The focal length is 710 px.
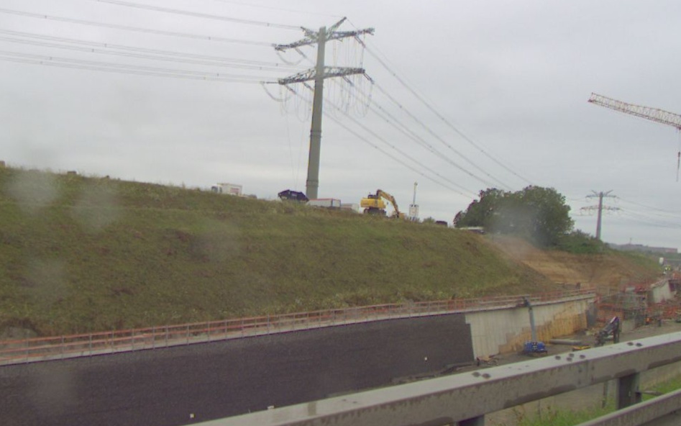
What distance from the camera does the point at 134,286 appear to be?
178ft

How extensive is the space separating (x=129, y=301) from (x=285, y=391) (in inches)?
569

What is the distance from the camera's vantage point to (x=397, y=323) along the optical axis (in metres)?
70.7

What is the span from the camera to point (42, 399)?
4062 cm

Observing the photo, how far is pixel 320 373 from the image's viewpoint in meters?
60.6

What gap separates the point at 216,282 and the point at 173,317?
833 centimetres

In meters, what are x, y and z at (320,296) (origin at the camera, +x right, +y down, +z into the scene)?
(-1.98, 7.58, 68.62)

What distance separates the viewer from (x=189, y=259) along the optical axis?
62226 millimetres

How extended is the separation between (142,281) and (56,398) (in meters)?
15.4

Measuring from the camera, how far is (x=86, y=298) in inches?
1967

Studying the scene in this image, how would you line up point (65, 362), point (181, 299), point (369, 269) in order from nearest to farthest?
point (65, 362) < point (181, 299) < point (369, 269)

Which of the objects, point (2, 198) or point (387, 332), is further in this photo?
point (387, 332)

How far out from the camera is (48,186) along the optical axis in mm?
64352

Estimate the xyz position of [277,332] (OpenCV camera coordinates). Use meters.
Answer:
(-5.05, 9.28, 57.32)

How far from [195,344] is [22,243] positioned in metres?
15.6

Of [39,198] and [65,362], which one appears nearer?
[65,362]

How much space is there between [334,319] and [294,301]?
4171 mm

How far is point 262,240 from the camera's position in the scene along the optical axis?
7276 centimetres

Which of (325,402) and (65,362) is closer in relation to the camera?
(65,362)

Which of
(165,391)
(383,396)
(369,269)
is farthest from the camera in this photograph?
(369,269)

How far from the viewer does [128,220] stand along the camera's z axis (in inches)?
2472

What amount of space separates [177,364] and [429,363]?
3260cm

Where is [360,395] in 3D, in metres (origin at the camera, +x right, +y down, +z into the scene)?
(1.65, 14.56, 59.96)
